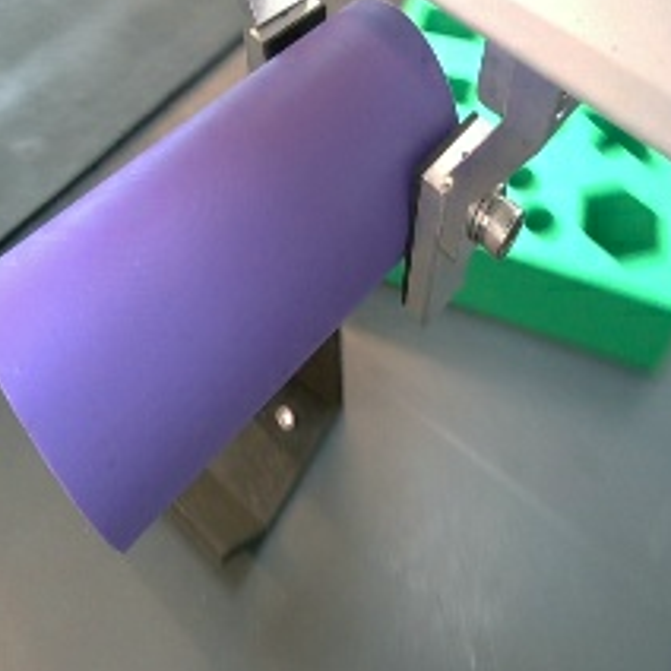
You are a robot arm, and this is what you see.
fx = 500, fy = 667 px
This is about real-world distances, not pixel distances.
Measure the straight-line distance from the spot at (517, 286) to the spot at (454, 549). 13.1 centimetres.
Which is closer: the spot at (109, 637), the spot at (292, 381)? The spot at (109, 637).
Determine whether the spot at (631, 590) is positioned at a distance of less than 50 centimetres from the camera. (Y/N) Y.
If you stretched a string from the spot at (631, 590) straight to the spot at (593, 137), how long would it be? 22.9 centimetres.
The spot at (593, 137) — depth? 35.2 centimetres.
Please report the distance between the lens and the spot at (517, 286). 32.0 centimetres.
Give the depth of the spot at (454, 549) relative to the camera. 27.9 centimetres.
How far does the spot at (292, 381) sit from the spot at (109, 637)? 14.8 centimetres.
